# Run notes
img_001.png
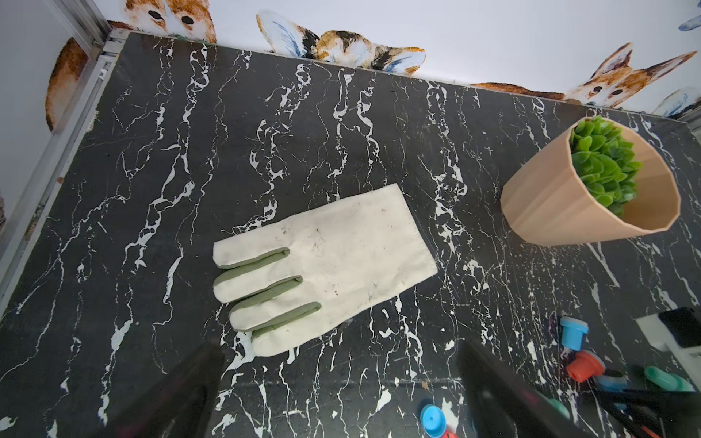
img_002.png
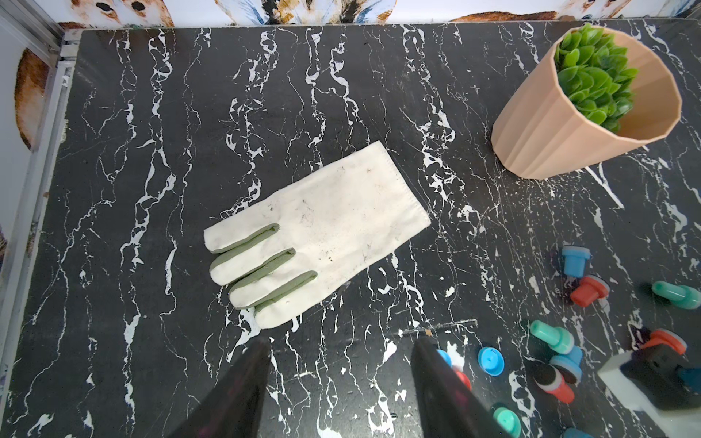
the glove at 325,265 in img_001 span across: 0.136 metres
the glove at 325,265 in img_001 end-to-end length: 0.240 metres
